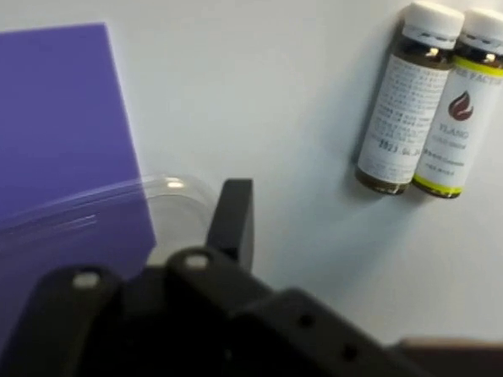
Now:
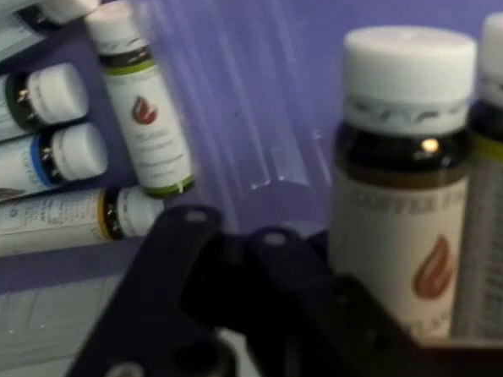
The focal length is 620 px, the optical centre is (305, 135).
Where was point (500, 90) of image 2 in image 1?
moved
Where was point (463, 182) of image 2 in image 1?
moved
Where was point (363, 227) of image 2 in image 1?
moved
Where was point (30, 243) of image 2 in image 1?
out of view
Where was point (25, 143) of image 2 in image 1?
out of view
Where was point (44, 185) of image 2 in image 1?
out of view
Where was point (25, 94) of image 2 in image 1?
out of view
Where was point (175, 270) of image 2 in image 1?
on the gripper
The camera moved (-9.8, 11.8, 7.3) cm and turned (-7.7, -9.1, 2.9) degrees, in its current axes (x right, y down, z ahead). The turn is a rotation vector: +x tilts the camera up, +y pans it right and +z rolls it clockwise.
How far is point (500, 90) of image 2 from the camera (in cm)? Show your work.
Match in image 1: it moved, so can't triangulate
Depth by eye ≈ 11.2 cm
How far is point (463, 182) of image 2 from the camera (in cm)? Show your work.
Match in image 1: it moved, so can't triangulate
Depth by eye ≈ 11.3 cm
